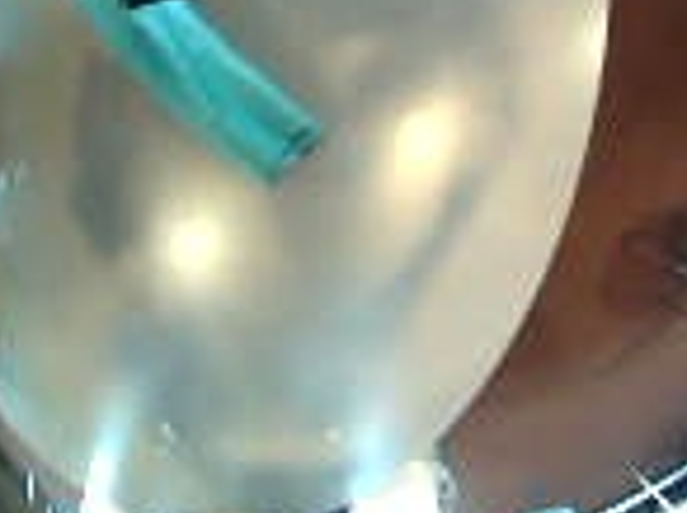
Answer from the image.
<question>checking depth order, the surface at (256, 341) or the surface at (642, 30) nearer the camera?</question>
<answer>surface at (256, 341)</answer>
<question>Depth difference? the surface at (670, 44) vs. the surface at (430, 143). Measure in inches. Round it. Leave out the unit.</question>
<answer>18</answer>
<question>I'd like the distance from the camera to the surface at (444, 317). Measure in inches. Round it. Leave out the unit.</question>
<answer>8</answer>
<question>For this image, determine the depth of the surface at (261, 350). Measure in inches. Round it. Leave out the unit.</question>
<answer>9</answer>
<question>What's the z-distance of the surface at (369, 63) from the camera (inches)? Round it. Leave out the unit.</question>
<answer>6</answer>
